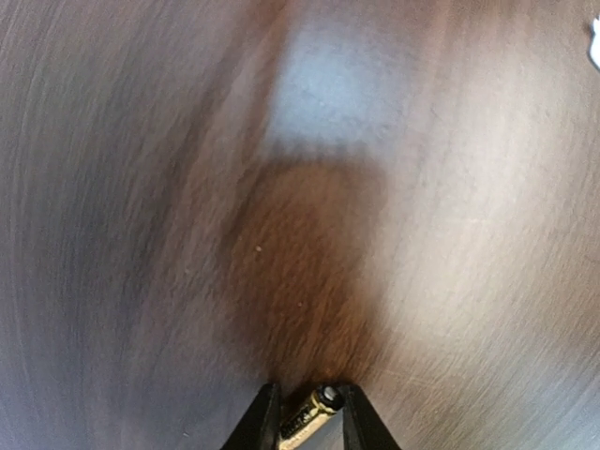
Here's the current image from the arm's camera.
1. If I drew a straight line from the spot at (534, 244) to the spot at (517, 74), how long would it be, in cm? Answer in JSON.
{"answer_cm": 5.1}
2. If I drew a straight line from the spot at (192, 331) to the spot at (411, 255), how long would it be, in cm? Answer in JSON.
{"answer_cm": 6.9}
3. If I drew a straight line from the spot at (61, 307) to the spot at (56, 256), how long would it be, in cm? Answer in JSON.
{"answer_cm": 2.1}
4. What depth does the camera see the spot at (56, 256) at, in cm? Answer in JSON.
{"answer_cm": 8.7}
